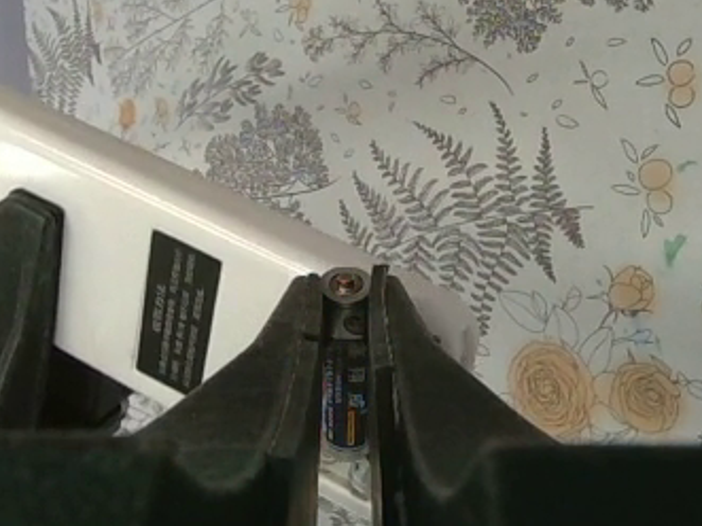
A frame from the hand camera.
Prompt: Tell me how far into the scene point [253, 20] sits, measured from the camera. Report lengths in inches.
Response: Estimated at 17.7 in.

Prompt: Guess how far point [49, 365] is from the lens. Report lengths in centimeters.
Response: I'd estimate 21.0 cm.

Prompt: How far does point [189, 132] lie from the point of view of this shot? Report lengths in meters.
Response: The camera is 0.506 m from point [189, 132].

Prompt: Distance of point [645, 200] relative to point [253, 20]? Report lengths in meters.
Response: 0.245 m or so.

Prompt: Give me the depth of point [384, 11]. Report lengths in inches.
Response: Its depth is about 14.9 in.

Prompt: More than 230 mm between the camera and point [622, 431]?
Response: yes

